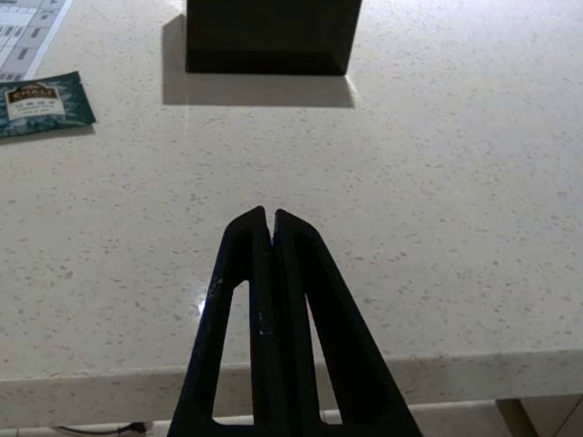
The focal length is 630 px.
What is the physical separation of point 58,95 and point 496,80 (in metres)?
0.361

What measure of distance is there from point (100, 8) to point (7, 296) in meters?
0.387

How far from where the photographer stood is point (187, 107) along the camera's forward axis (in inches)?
18.49

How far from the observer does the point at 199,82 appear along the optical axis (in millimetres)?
503

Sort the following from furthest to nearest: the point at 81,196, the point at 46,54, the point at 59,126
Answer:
the point at 46,54
the point at 59,126
the point at 81,196

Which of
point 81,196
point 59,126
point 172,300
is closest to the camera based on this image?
point 172,300

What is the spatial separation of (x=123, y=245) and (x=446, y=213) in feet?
0.655

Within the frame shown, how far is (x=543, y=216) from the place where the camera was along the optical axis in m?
0.415

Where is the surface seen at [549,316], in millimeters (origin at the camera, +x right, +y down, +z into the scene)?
(134, 52, 343)

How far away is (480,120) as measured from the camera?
1.661 feet

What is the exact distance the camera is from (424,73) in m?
0.561

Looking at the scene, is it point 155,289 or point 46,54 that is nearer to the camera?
point 155,289

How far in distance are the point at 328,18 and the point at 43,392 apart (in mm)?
356

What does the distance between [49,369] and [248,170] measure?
0.193 meters

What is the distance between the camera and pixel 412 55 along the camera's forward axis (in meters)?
0.587

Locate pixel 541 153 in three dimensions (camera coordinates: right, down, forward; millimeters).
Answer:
(176, -46, 477)

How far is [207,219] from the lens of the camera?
14.48 inches

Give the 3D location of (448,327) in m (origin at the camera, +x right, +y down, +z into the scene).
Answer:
(0.078, 0.055, 0.327)

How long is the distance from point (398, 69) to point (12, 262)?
1.219ft

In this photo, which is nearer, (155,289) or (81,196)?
(155,289)

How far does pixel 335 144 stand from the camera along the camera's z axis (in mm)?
455

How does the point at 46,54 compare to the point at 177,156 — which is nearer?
the point at 177,156

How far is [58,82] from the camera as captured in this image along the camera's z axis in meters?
0.466
